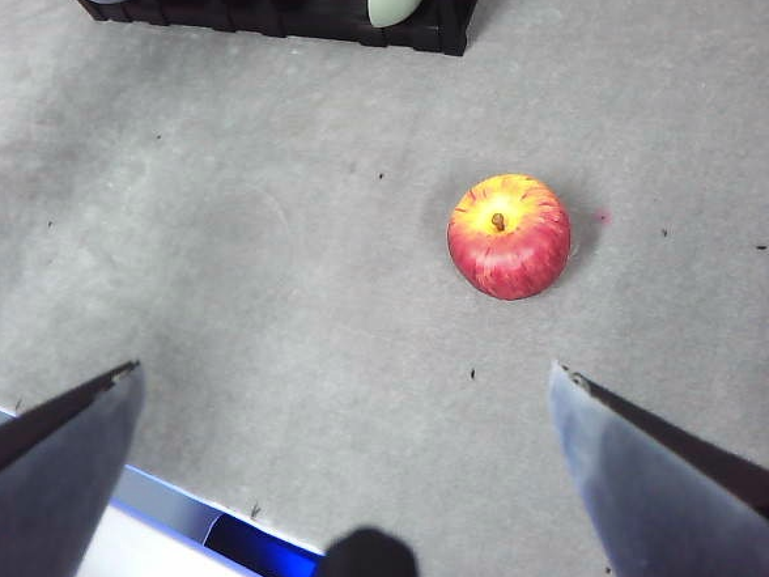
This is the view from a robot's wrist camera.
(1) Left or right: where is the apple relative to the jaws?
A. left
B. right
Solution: B
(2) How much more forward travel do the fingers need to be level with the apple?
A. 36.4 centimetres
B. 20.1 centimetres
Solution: B
